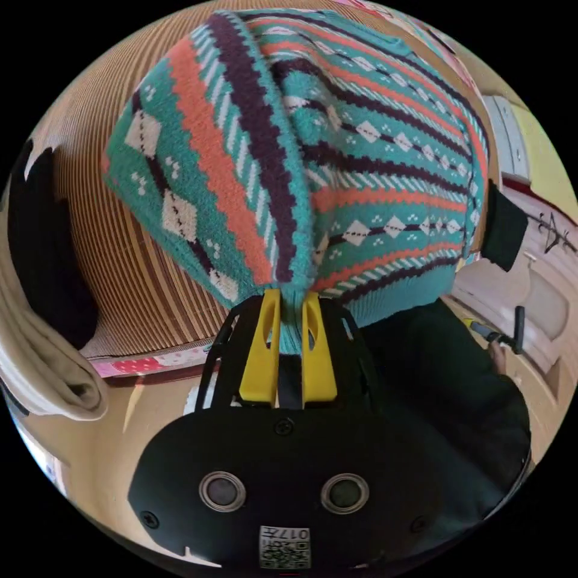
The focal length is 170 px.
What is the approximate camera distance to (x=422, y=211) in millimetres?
198

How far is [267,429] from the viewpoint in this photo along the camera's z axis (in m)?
0.045

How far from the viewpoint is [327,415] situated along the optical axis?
0.049 meters

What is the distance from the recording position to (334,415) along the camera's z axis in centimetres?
4.9

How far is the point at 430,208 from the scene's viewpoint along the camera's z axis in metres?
0.206

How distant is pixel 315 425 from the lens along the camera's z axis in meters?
0.046

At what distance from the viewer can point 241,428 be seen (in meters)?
0.044

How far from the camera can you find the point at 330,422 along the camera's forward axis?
0.154 ft
